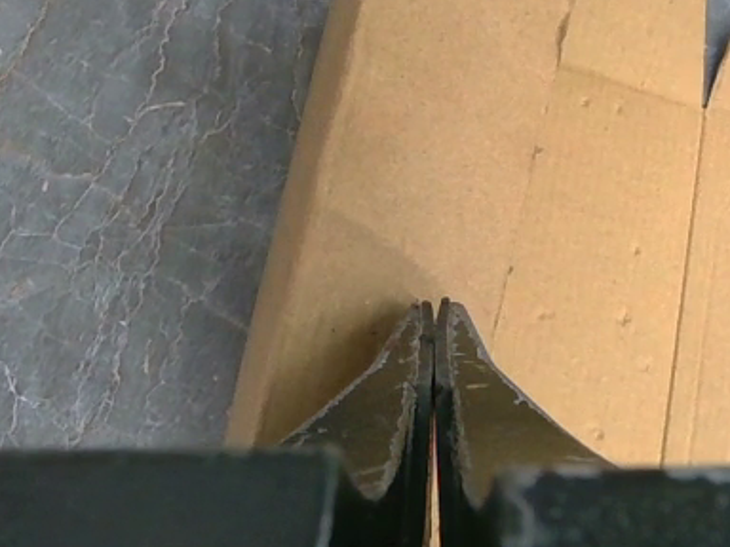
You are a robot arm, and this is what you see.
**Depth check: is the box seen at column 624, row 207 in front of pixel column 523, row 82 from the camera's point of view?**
no

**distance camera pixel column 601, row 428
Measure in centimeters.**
23.9 cm or so.

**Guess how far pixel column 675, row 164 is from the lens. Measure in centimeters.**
Depth: 25.4 cm.

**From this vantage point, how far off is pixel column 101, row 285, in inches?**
The camera is 8.7 in from pixel column 101, row 285.

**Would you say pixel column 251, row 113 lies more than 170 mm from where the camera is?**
yes

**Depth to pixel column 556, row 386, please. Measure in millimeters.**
Pixel column 556, row 386 sits about 237 mm away.

